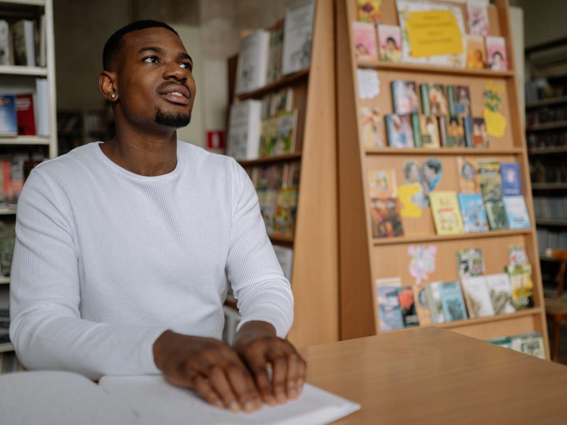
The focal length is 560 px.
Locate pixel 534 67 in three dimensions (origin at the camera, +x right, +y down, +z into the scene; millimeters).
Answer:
(2966, -1710, 6597)

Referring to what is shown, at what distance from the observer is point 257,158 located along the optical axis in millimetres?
3469

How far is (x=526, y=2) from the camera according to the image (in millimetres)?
6679

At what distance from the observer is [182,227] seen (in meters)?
1.31

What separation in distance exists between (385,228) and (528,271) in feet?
3.14

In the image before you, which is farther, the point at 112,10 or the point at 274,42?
the point at 112,10

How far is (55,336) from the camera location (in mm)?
955

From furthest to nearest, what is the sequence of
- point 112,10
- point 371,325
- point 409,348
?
point 112,10, point 371,325, point 409,348

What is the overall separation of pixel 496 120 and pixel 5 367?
2919 mm

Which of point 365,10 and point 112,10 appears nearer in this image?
point 365,10

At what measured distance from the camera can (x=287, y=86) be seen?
3316 millimetres

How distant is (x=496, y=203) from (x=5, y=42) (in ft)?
8.80

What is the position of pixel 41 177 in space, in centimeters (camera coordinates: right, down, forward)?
(-54, -8, 125)

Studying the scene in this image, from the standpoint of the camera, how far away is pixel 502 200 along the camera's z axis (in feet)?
10.1

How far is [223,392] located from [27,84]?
2.70 m

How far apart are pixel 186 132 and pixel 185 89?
3.90 m

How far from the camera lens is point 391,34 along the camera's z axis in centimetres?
285

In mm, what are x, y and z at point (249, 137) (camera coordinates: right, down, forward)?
(-210, -466, 3494)

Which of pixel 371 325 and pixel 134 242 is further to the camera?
pixel 371 325

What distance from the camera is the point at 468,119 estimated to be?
3033 mm

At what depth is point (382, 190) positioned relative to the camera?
2.84 meters

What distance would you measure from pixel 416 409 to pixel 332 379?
158 mm

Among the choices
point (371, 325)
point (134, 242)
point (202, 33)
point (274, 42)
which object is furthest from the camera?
point (202, 33)
